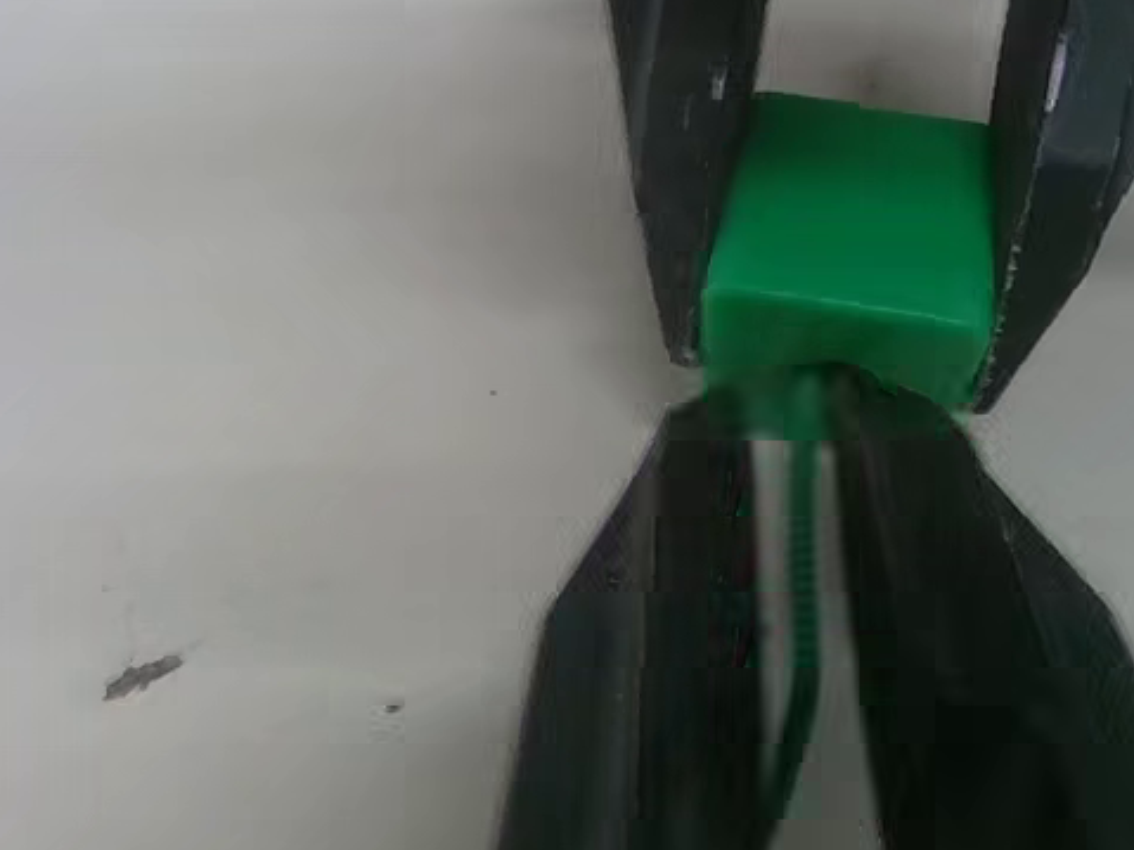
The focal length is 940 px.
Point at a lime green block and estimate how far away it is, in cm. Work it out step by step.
Location: (853, 254)
Endpoints: (717, 234), (990, 262)
Size in pixels = √((990 - 717)² + (262 - 234)²) = 274 px
Real size ≈ 2.6 cm
Depth = focal length × real size / size in pixels = 940 × 2.6 / 274 = 8.9 cm
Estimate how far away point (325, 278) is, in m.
0.117
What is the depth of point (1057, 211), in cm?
8.7
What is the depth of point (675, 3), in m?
0.088
